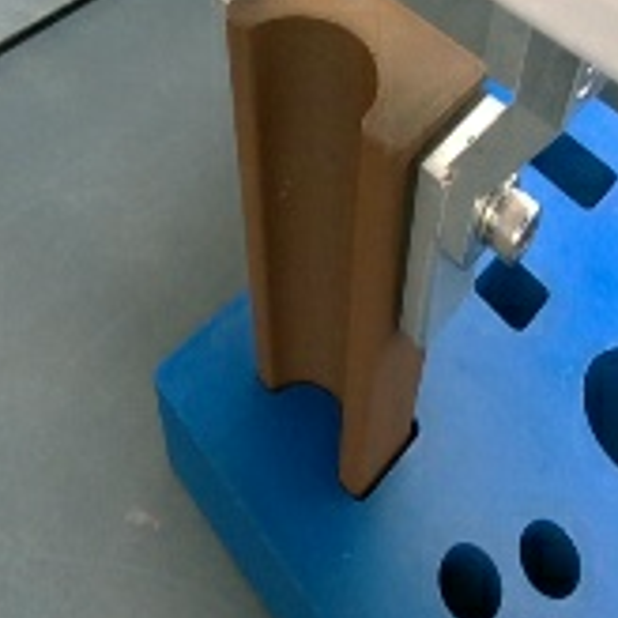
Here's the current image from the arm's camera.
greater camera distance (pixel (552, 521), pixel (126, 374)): Pixel (126, 374).
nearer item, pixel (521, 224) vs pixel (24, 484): Pixel (521, 224).
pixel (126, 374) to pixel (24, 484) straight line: 52mm.
